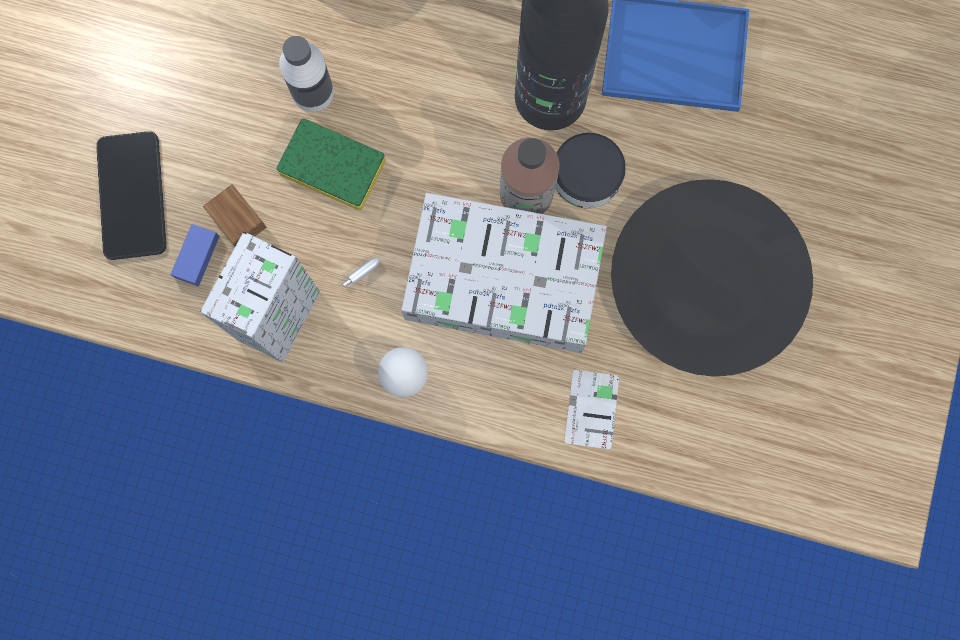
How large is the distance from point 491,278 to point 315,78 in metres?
0.304

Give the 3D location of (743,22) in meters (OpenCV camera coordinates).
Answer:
(0.324, -0.366, 1.348)

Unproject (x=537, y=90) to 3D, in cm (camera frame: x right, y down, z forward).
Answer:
(6.4, -25.5, 121.8)

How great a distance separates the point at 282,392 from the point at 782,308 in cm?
58.8

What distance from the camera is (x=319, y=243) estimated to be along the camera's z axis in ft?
4.264

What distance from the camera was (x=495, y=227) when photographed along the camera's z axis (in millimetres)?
1242

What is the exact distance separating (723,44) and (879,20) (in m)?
0.197

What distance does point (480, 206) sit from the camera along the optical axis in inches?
49.09

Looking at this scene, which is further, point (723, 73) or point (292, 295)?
point (723, 73)

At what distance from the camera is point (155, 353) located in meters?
1.276

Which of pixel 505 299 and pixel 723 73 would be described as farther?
pixel 723 73

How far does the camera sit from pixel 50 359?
192.1cm

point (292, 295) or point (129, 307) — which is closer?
point (292, 295)

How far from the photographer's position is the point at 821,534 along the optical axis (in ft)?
4.060

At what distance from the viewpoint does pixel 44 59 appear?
1.343 metres

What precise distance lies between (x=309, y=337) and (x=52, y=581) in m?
0.883

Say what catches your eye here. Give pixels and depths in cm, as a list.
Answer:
- box (504, 272): 123.3 cm
- tray (676, 53): 134.0 cm

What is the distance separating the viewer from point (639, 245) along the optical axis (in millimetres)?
1286
